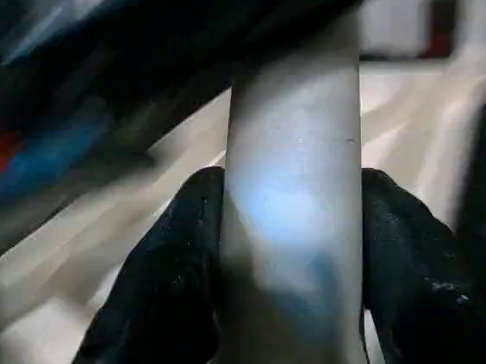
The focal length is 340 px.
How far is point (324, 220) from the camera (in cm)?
8.1
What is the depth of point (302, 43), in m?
0.096
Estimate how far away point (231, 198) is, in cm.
8.9
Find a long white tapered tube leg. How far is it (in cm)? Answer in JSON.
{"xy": [292, 252], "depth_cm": 7.9}
